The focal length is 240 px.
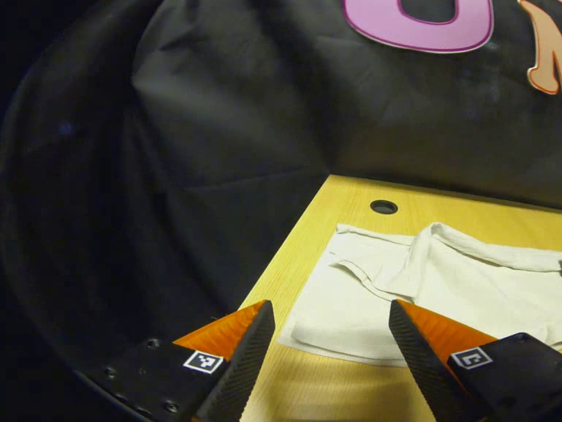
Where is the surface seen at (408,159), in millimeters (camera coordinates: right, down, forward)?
(293, -137, 472)

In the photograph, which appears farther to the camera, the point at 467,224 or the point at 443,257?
the point at 467,224

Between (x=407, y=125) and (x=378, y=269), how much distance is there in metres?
0.371

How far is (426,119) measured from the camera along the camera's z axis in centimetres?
39.6

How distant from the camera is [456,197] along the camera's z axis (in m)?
0.452

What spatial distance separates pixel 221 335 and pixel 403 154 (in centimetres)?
53.0

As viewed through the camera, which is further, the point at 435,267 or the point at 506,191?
the point at 506,191

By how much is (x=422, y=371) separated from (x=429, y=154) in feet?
1.715

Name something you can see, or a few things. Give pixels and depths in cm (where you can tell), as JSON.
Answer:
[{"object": "white trousers", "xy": [472, 287], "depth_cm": 19.9}, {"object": "yellow table", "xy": [333, 411]}]

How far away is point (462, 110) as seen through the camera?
0.341 metres

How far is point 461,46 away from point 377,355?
0.583 m

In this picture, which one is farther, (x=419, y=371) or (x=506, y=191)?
(x=506, y=191)

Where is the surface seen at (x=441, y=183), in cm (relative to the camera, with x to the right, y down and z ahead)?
(38.6, -7.6, 46.6)

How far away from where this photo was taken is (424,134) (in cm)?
41.9

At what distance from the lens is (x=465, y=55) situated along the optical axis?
0.250 m

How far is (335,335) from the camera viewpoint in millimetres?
184

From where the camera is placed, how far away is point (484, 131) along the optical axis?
33.6 centimetres

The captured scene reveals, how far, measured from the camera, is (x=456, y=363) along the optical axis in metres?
0.049
